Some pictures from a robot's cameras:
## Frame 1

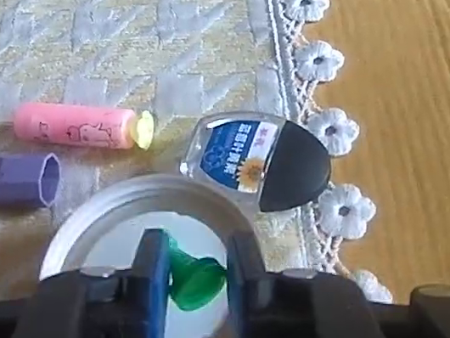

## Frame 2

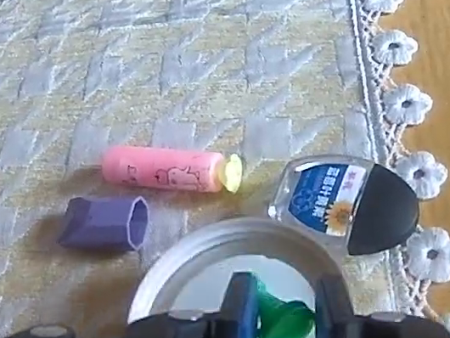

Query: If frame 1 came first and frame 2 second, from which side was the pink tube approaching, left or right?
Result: Left
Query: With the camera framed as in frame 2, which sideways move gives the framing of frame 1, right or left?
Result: Right
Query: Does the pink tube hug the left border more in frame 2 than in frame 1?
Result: No
